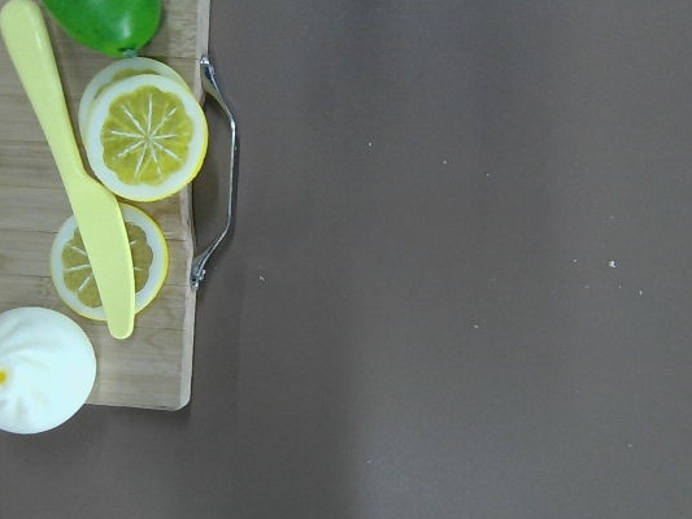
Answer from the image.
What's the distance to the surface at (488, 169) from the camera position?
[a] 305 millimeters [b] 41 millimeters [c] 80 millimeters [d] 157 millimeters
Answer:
[a]
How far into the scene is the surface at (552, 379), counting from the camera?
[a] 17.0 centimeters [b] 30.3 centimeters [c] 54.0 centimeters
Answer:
[b]
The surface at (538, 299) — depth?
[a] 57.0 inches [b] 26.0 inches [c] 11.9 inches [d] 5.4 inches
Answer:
[c]
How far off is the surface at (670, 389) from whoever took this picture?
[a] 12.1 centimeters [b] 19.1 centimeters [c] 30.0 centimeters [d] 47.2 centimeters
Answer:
[c]
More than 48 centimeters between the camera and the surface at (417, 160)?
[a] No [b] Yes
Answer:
[a]
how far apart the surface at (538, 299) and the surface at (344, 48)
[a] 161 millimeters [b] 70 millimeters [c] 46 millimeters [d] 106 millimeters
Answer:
[a]
